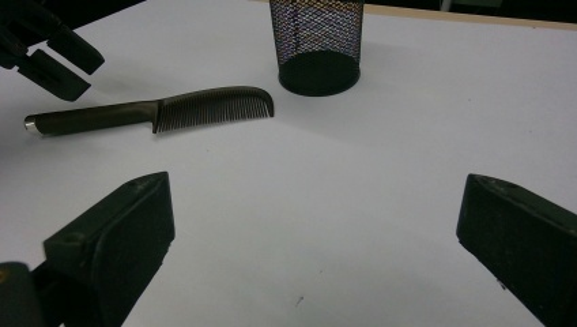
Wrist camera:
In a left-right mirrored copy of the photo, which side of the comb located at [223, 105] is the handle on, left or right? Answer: right
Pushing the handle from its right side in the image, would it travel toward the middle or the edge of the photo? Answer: the edge
